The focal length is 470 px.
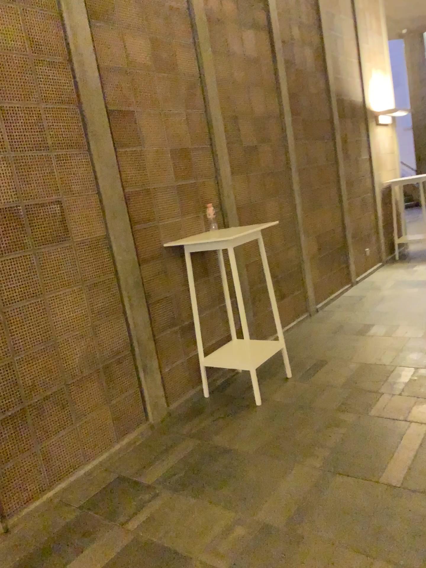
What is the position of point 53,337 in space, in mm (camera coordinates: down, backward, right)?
(325, -2580, -866)

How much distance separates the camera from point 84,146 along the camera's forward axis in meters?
2.79

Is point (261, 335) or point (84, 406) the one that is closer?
point (84, 406)

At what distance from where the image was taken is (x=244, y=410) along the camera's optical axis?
3.21m

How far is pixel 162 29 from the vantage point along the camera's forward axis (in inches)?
134

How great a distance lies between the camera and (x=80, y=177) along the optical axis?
2.77 meters

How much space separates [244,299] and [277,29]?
2.81m

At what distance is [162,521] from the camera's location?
2230 millimetres

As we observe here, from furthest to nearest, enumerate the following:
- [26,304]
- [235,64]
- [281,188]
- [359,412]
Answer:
[281,188] > [235,64] > [359,412] > [26,304]

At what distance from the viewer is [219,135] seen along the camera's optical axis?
152 inches

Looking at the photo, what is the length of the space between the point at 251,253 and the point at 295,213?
0.98 meters

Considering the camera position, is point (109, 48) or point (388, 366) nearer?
point (109, 48)

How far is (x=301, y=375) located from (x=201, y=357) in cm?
77

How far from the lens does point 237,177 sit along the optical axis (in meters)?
4.07

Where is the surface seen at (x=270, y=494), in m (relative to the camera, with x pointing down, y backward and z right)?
(1.05, -2.29, 0.28)

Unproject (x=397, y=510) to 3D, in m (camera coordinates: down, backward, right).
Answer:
(1.01, -2.05, 0.80)

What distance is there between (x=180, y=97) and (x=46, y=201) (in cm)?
147

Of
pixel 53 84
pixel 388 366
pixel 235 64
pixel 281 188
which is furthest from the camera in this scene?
pixel 281 188

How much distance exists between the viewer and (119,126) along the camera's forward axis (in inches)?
118

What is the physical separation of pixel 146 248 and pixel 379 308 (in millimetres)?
2873

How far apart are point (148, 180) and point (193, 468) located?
186cm

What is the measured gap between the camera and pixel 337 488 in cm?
225
